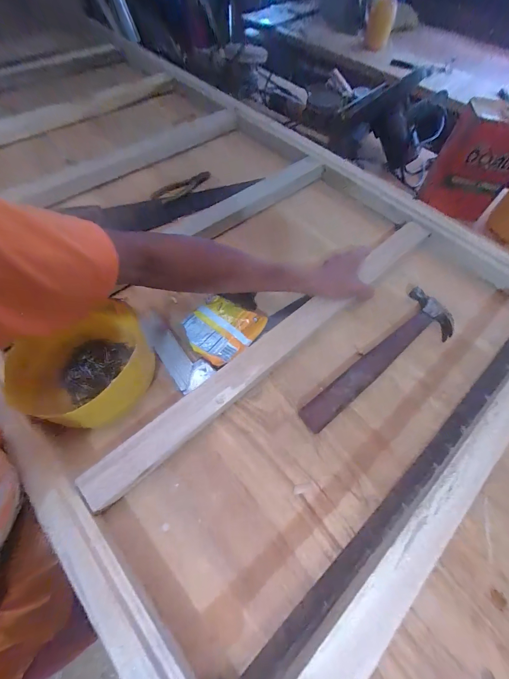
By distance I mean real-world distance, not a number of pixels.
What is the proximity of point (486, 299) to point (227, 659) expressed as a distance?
2.211 ft

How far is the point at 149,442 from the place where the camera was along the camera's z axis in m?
0.364

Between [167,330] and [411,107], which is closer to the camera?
[167,330]

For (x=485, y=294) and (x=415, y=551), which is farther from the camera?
(x=485, y=294)

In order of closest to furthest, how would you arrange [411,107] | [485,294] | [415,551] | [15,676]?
[415,551] → [15,676] → [485,294] → [411,107]

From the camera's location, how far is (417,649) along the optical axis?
1.023ft

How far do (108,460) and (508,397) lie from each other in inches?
21.64

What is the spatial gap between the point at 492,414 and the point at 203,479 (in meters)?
0.405

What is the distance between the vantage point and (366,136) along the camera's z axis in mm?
881

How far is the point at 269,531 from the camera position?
13.95 inches

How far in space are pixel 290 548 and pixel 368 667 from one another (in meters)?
0.115

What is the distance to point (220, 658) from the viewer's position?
298 mm

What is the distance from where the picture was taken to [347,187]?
2.058 ft

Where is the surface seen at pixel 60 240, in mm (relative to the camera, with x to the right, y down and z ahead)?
(-170, -86, 251)

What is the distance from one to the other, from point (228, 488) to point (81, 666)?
1357 millimetres

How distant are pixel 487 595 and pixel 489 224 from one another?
2.738ft

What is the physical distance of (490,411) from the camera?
39.7cm

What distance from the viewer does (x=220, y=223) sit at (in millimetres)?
612

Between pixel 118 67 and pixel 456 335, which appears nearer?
pixel 456 335

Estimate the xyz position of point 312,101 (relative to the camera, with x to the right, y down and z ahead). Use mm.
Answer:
(200, -818, 987)

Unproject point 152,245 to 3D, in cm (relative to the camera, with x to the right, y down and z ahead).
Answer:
(-12.0, -11.1, 34.0)

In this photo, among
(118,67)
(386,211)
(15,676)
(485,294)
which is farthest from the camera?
(118,67)

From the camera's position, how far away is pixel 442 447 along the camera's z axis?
0.340 meters
